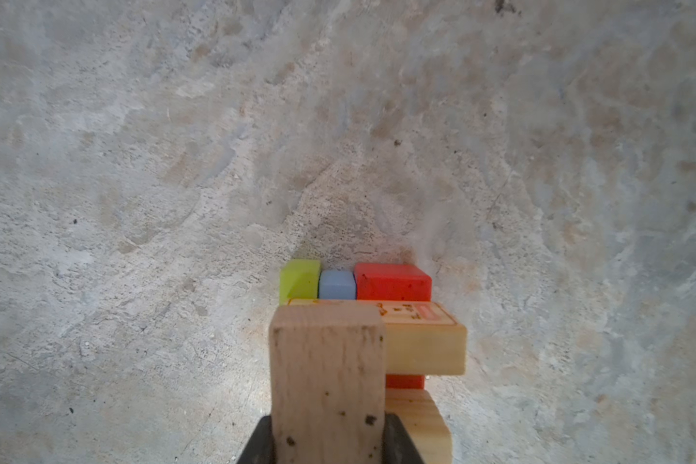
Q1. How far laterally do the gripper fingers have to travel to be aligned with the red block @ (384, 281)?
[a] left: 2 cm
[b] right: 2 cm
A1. b

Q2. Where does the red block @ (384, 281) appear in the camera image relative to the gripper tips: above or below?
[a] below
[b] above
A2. b

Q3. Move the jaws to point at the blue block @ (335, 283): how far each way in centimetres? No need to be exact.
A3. right: 0 cm and up: 2 cm

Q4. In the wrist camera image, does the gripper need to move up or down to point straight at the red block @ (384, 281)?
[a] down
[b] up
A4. b

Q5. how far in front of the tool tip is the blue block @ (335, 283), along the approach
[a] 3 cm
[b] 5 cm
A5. b

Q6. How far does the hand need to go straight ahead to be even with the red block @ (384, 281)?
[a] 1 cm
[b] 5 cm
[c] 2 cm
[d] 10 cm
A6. b

